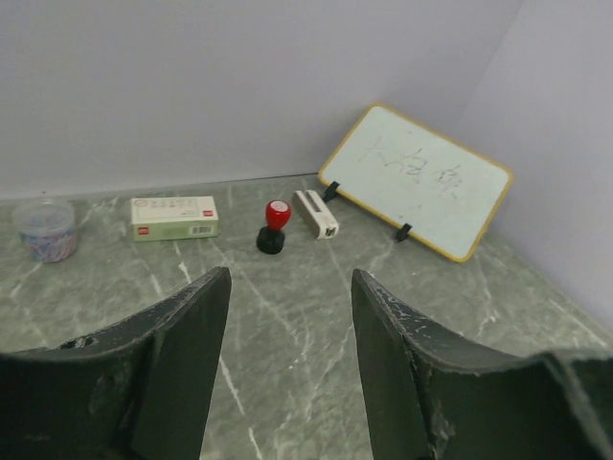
Camera-to-spot at (269,426) range? Answer in a sentence.
Answer: The spot at (269,426) is at a depth of 366mm.
is the camera less than 1000mm away from the spot at (236,109)
Answer yes or no.
Answer: Yes
How far does the spot at (466,120) lie from the point of view of this shot? Answer in a sentence.
Answer: Relative to the camera, the spot at (466,120) sits at a depth of 837mm.
depth of the spot at (212,407)
Answer in a sentence.
Answer: Relative to the camera, the spot at (212,407) sits at a depth of 366mm.
Give me the depth of the spot at (598,37). Answer in a sentence.
Answer: In camera coordinates, the spot at (598,37) has a depth of 617mm.
Compute the depth of the spot at (516,287) in camera coordinates. Answer in a sentence.
Answer: The spot at (516,287) appears at a camera distance of 640mm.
